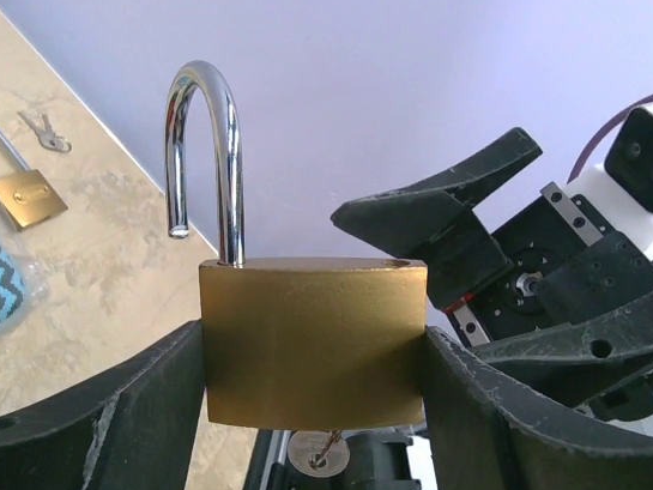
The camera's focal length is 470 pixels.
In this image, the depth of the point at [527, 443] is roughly 0.06 m.
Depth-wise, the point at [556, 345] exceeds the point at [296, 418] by 0.05 m.
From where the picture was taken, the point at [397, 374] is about 0.14 m away.
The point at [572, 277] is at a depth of 0.22 m.
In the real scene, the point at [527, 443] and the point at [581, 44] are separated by 0.59 m, point to point.
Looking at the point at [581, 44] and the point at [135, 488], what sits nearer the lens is the point at [135, 488].
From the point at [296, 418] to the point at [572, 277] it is 0.16 m.
